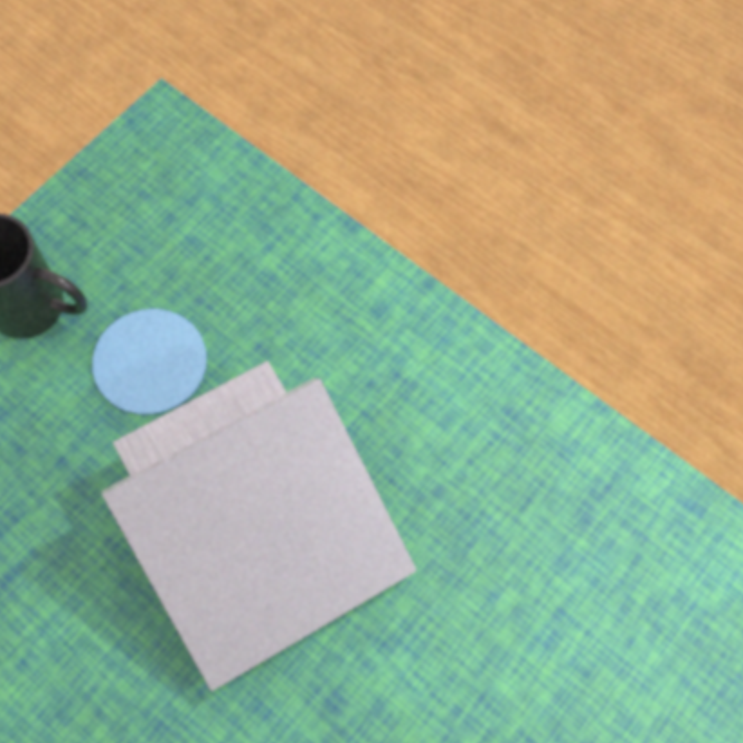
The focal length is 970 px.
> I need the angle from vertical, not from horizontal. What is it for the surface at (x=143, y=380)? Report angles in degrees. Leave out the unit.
90
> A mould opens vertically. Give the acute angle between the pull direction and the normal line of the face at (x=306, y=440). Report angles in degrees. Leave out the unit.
27
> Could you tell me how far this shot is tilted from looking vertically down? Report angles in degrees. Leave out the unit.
23
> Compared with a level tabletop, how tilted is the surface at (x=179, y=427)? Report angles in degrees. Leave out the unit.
0
